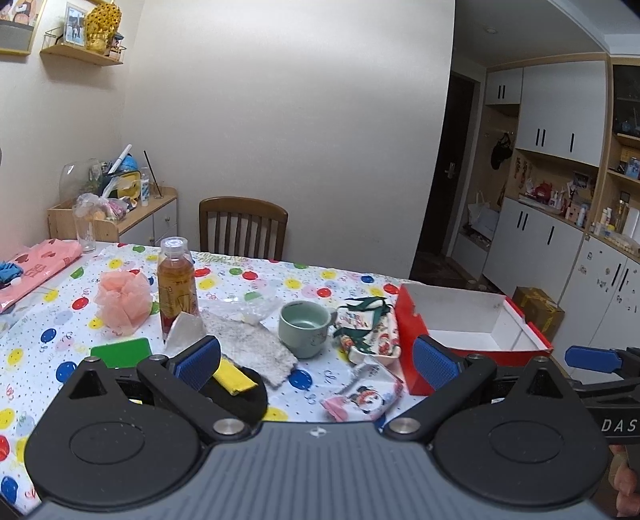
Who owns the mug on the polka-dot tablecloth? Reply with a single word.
Unknown
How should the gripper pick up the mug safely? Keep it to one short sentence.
Grip it gently around the body and keep it upright, since it could break if dropped.
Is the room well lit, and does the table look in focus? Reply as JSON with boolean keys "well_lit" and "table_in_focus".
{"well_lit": true, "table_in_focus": true}
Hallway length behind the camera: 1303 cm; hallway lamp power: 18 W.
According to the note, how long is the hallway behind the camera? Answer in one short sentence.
The hallway behind the camera is 1303 cm long.
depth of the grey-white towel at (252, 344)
~19.2 inches
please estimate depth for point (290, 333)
~18.7 inches
